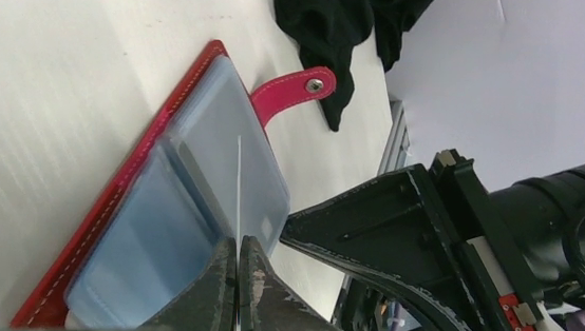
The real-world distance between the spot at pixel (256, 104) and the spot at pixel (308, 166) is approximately 0.100 m.
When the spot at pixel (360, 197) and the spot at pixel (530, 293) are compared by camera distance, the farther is the spot at pixel (360, 197).
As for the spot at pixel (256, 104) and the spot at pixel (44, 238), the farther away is the spot at pixel (256, 104).
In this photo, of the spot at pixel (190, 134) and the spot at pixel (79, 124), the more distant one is the spot at pixel (190, 134).
